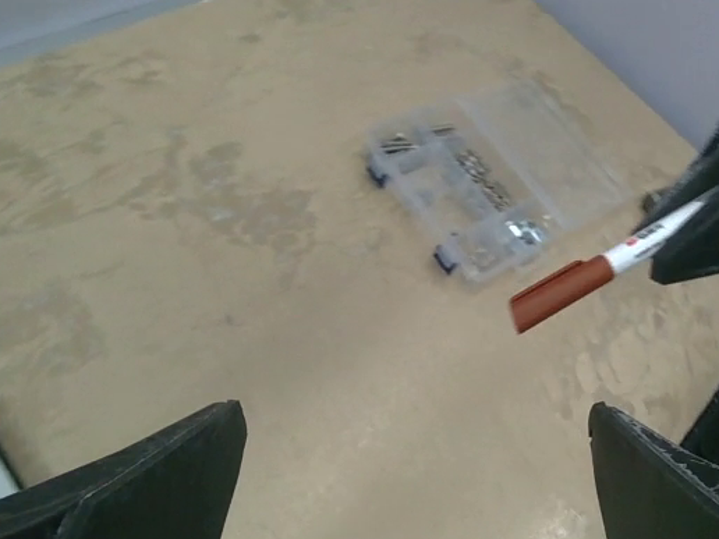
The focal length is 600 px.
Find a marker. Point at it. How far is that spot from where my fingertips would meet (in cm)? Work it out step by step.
Where the fingertips would meet: pixel (413, 418), depth ~ 14.8 cm
Marker: pixel (581, 276), depth ~ 21.6 cm
Forward = object depth - fingertip depth = 21.6 - 14.8 = 6.8 cm
Right of the fingertips ~ 5.7 cm
Down from the fingertips ~ -4.0 cm
Straight-line distance = sqrt(forward**2 + right**2 + down**2) = sqrt(6.8**2 + 5.7**2 + (-4.0)**2) = 9.7 cm
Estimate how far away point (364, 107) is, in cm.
66.5
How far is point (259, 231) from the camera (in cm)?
55.9
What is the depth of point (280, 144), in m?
0.609
